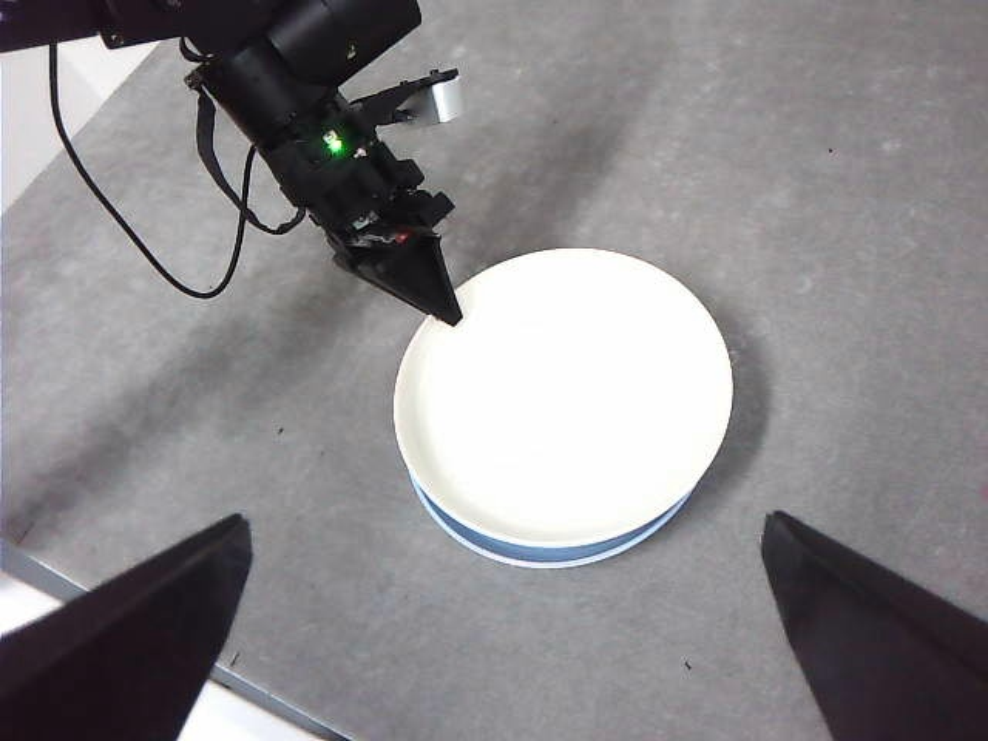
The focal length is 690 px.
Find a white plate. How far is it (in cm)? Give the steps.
Position in the image: (561, 416)
Opposite edges: (395, 399), (730, 399)
Span in the image = 730 − 395 = 335 px
True span ≈ 19.8 cm
Depth = focal length × true span / span in the image = 690 × 19.8 / 335 = 40.8 cm
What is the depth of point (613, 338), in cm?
43.7
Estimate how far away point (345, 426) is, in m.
0.50
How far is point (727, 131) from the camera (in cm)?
55.4
